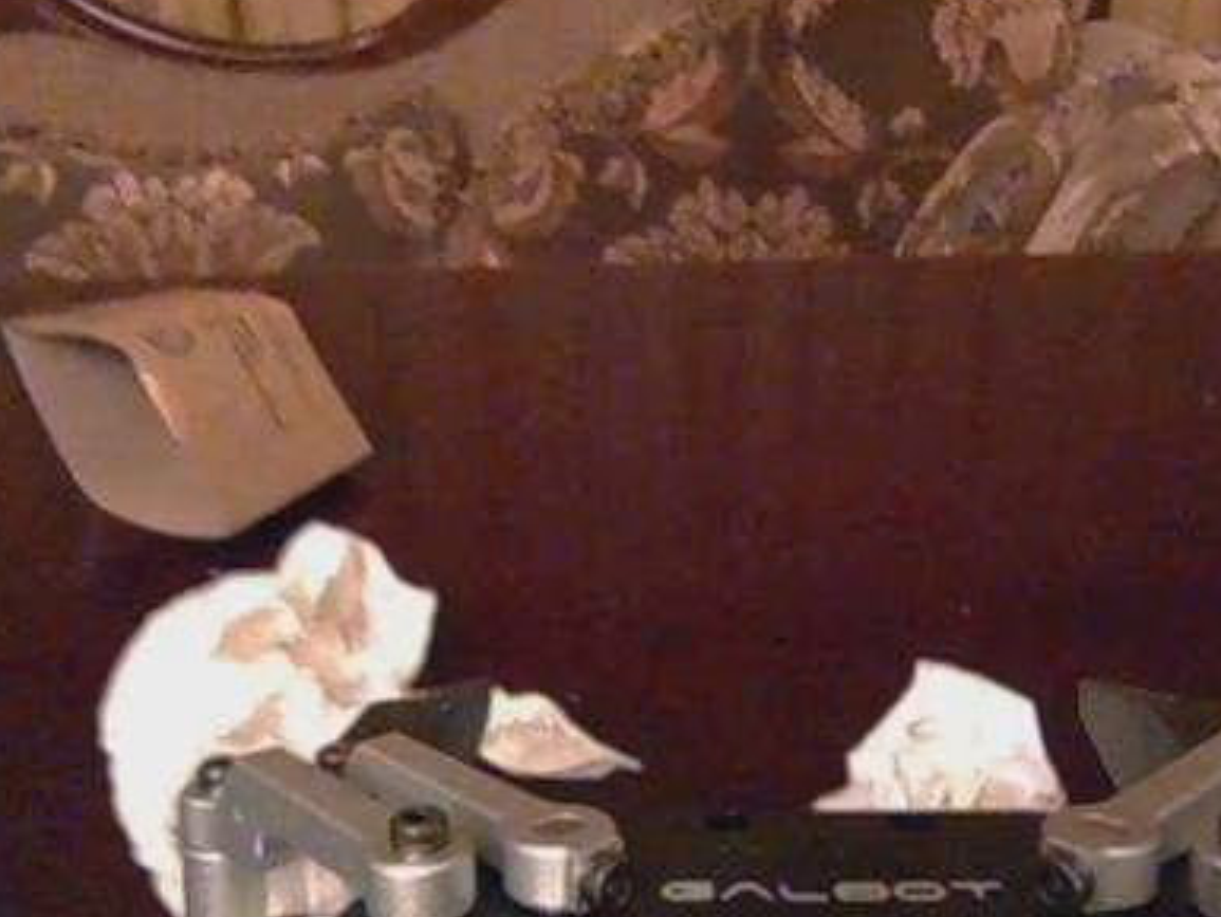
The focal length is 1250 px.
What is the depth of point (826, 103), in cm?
139.5
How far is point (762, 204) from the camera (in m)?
1.411
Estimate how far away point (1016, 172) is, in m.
1.095
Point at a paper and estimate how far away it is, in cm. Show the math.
Pixel: (188, 407)
Edges: (65, 457), (299, 329)
Size in the image = sqrt((299 - 65)^2 + (457 - 329)^2) = 267 px
Actual size: about 7.7 cm
Depth = focal length * actual size / size in the image = 1250 * 7.7 / 267 = 36.0 cm
